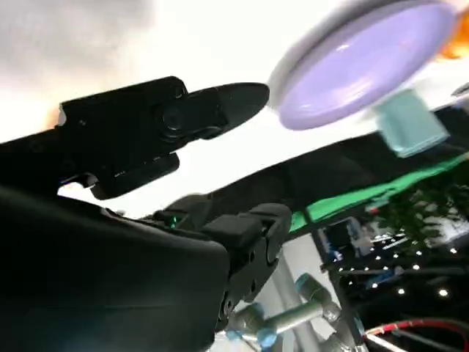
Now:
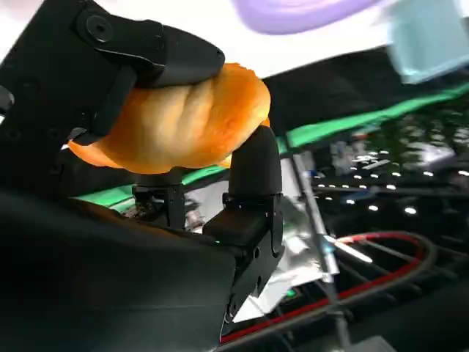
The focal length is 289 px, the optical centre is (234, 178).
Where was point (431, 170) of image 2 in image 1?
[455, 246]
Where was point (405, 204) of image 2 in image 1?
[435, 286]
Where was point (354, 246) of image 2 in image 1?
[387, 337]
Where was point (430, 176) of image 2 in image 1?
[455, 253]
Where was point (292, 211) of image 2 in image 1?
[316, 289]
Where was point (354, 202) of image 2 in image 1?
[378, 285]
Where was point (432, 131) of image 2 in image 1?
[446, 205]
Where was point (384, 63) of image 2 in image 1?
[381, 144]
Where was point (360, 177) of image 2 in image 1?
[381, 258]
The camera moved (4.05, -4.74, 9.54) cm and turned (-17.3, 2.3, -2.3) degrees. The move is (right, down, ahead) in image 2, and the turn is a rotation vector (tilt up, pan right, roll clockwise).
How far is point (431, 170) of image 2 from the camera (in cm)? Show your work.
In image 1: (455, 246)
Lens distortion: small
With the camera's turn undone = (455, 246) rotated by (17.3, -2.3, 2.3) degrees = (430, 165)
Shift in y = 165 − 170 = -5 px, too small to triangulate
Depth by eye ≈ 457.0 cm
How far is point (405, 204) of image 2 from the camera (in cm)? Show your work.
In image 1: (435, 286)
Lens distortion: small
With the camera's turn undone = (435, 286) rotated by (17.3, -2.3, 2.3) degrees = (404, 200)
Shift in y = 200 − 204 = -4 px, too small to triangulate
Depth by eye ≈ 467.7 cm
